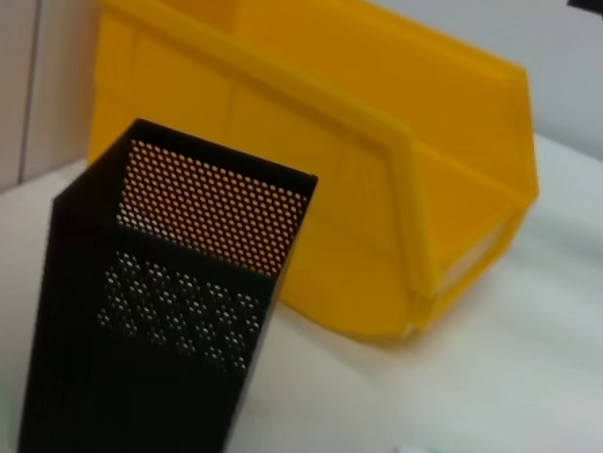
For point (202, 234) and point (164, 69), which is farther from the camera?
point (164, 69)
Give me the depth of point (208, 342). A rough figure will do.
25 cm
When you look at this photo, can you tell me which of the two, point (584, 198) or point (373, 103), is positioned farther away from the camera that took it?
point (584, 198)
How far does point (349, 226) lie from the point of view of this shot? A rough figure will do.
37 cm
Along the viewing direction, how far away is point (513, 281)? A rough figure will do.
49 cm
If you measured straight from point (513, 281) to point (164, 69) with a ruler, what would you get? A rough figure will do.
24 cm
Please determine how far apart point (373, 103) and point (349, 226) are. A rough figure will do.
13 cm
